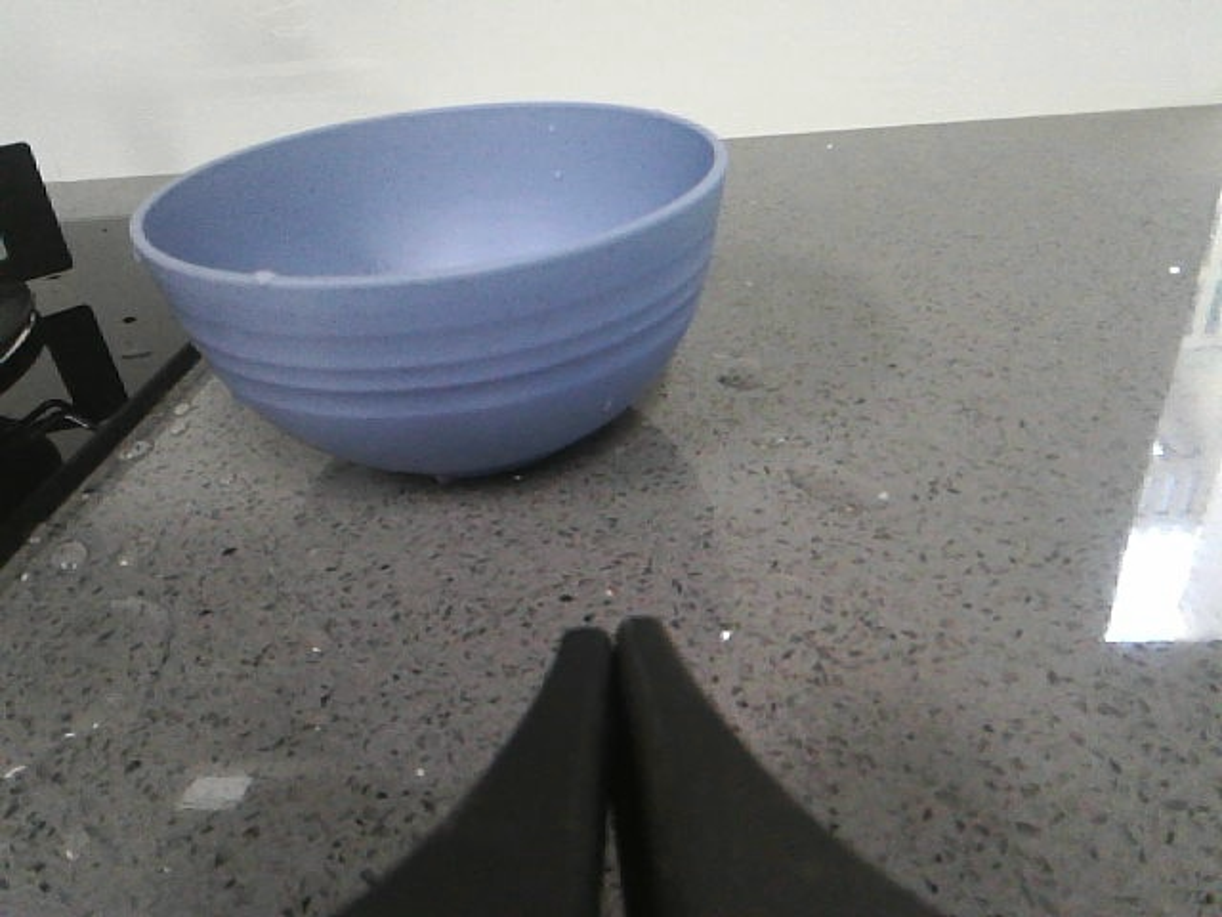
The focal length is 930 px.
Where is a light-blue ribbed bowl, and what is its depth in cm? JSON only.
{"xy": [442, 287], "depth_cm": 17.8}
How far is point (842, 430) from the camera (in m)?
0.258
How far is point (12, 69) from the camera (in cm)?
52.9
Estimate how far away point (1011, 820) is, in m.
0.155
